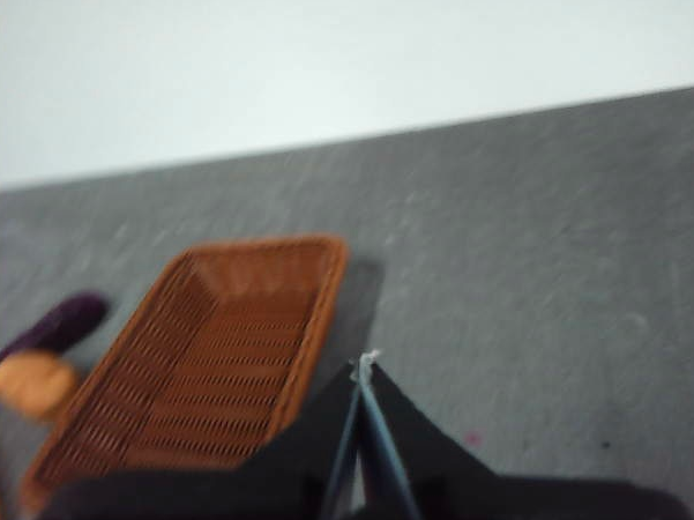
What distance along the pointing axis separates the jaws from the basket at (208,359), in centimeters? Approximately 31.5cm
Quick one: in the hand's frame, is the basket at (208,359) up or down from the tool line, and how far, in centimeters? 18.4cm down
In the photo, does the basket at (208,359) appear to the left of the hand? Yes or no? Yes
